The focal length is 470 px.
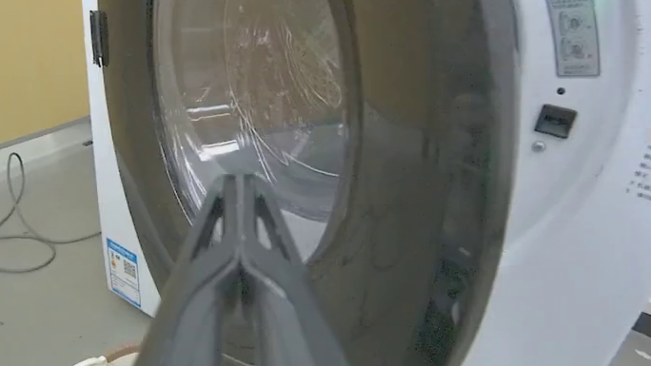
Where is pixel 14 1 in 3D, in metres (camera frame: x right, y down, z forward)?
(-0.686, -0.407, 0.908)

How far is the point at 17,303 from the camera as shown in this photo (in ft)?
2.329

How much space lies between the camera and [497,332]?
444 mm

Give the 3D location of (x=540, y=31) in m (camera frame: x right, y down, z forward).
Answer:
(0.147, -0.105, 0.351)

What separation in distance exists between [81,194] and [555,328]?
3.186 feet

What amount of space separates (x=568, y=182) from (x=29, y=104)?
3.687 ft

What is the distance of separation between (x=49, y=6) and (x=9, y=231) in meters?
0.540

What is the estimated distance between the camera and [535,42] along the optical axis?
1.162 feet

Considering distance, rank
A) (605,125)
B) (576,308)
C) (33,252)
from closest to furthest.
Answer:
1. (605,125)
2. (576,308)
3. (33,252)

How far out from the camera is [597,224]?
371mm

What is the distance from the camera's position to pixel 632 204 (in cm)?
35.6

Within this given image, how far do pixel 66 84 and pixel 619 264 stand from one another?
3.864ft

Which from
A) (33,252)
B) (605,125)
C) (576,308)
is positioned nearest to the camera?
(605,125)

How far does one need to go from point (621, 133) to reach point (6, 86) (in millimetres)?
1133

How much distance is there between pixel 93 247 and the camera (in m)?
0.867

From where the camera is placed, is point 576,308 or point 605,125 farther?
point 576,308

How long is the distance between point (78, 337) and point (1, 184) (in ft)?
1.832

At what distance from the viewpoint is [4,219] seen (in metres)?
0.890

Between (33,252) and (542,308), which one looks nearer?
(542,308)

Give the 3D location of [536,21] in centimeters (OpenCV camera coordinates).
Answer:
(14.4, -11.2, 34.9)

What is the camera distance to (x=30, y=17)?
0.955 meters

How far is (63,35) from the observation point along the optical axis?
104.3 cm
